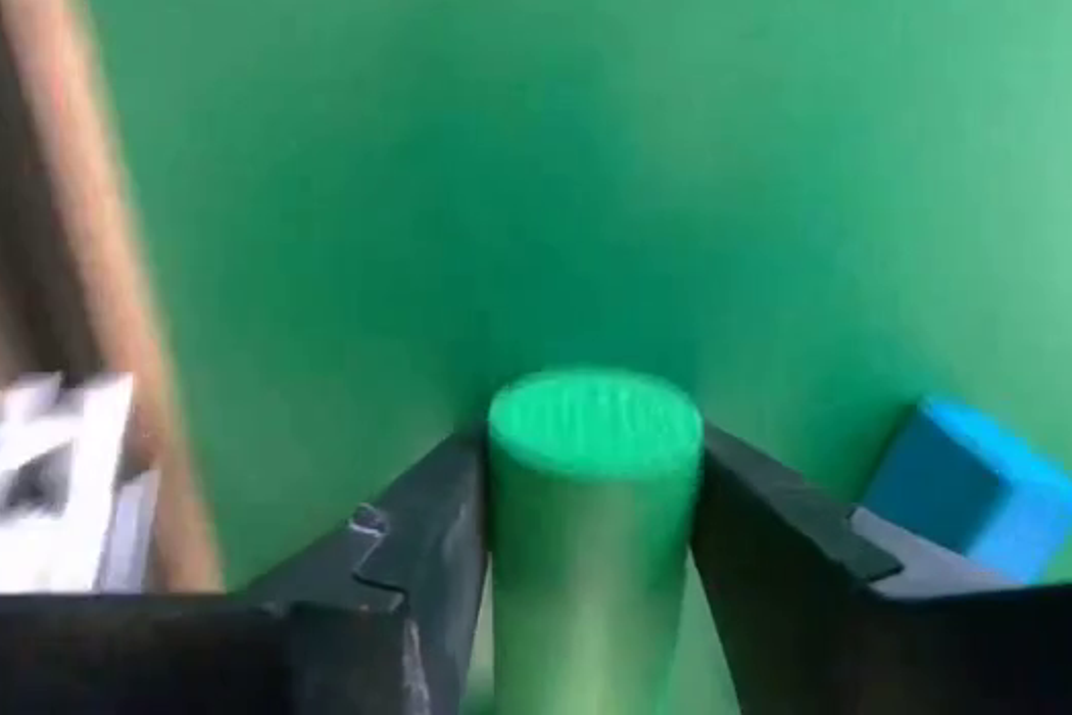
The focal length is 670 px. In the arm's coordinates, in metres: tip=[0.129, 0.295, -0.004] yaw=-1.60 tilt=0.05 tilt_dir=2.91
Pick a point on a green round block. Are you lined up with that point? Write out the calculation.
Green round block: at (595, 489)
Spot straight below the gripper: (604, 458)
Error right in the picture ≈ -0.003 m
Error up in the picture ≈ 0.012 m (measured in the arm's xy plane; from this camera angle, the point appears below the landing spot)
Picture right, in the arm's axes = (cos(yaw), sin(yaw)) = (cos(-1.60), sin(-1.60)) = (-0.029, -1.000)
Picture up, in the arm's axes = (-sin(yaw), cos(yaw)) = (1.000, -0.029)
Move = error right * picture right + error up * picture up = -0.003 * (-0.029, -1.000) + 0.012 * (1.000, -0.029) = (0.012, 0.003) m
Target = tip + move = (0.129, 0.295) + (0.012, 0.003) = (0.141, 0.298) m
Length of the move = sqrt(0.012^2 + 0.003^2) = 0.012 m
Lined up (within 0.02 m)? 0.012 < 0.02, so yes
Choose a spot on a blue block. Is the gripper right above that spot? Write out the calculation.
Blue block: at (966, 489)
Spot straight below the gripper: (604, 458)
Error right in the picture ≈ 0.052 m
Error up in the picture ≈ 0.004 m
Picture right, in the arm's axes = (cos(yaw), sin(yaw)) = (cos(-1.60), sin(-1.60)) = (-0.029, -1.000)
Picture up, in the arm's axes = (-sin(yaw), cos(yaw)) = (1.000, -0.029)
Move = error right * picture right + error up * picture up = 0.052 * (-0.029, -1.000) + 0.004 * (1.000, -0.029) = (0.002, -0.052) m
Target = tip + move = (0.129, 0.295) + (0.002, -0.052) = (0.131, 0.243) m
Length of the move = sqrt(0.002^2 + (-0.052)^2) = 0.052 m
Lined up (within 0.02 m)? 0.052 >= 0.02, so no
